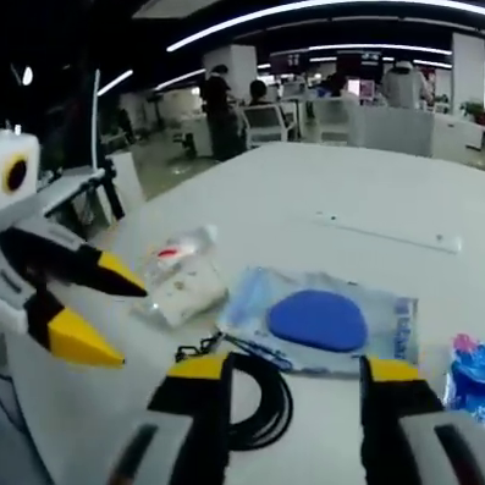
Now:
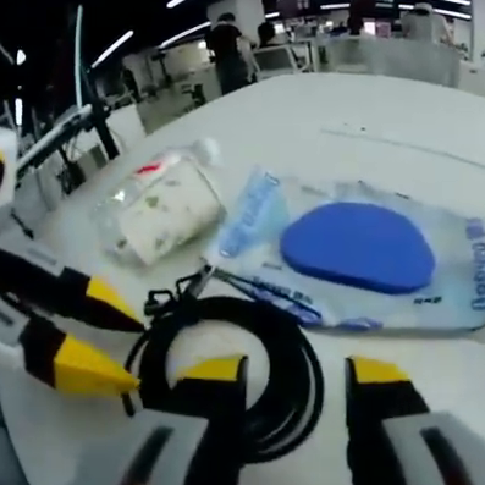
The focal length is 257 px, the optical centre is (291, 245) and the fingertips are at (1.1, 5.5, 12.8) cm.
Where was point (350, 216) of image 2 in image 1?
[313, 300]
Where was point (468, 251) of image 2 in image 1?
[393, 323]
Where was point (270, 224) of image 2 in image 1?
[260, 304]
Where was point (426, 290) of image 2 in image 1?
[360, 350]
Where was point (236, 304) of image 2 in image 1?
[239, 357]
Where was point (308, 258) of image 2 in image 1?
[284, 328]
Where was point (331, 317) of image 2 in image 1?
[298, 365]
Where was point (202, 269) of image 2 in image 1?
[216, 334]
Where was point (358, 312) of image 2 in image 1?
[314, 362]
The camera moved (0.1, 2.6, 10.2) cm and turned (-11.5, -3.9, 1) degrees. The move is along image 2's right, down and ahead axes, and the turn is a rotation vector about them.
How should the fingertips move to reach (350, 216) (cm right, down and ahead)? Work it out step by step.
Same point in image 1: (313, 300)
Lens distortion: too large to triangulate
Estimated depth ≈ 19.3 cm
Right of the camera = (x − centre x) × depth ÷ focal length = (350 − 291) × 19.3 ÷ 257 = 4.4 cm
Down from the camera = (y − centre y) × depth ÷ focal length = (216 − 245) × 19.3 ÷ 257 = -2.2 cm
From the fingertips = (right, down, depth) − fingertips = (4.4, -2.2, 19.3) − (1.1, 5.5, 12.8) = (3.3, -7.7, 6.5) cm
Between the fingers? no
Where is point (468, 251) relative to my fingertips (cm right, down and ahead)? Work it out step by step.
Same point in image 1: (393, 323)
Lens distortion: too large to triangulate
Estimated depth ≈ 15.1 cm
Right of the camera ≈ 12.5 cm
Down from the camera ≈ 0.4 cm
From the fingertips = (right, down, depth) − fingertips = (12.5, 0.4, 15.1) − (1.1, 5.5, 12.8) = (11.4, -5.1, 2.3) cm
Between the fingers? no
